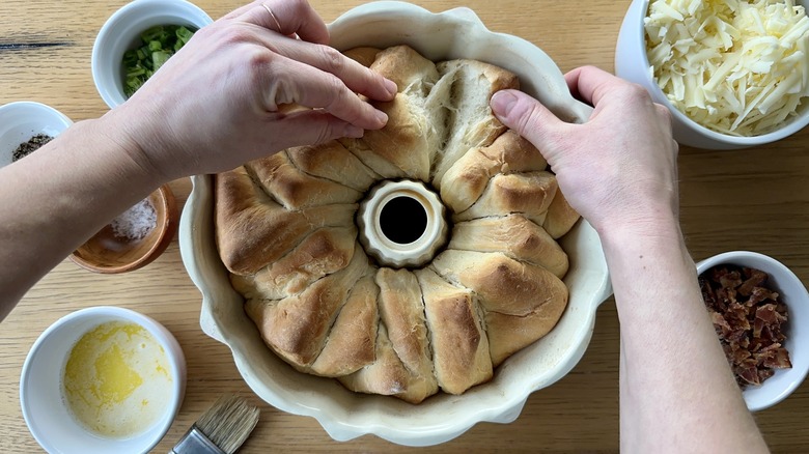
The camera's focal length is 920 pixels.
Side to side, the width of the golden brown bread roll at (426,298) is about 20.5 centimetres.
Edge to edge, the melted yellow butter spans 7.2 centimetres.
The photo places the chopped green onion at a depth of 62.3 centimetres.
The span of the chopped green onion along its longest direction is 5.5 centimetres.
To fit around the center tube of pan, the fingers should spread 5.4 centimetres.
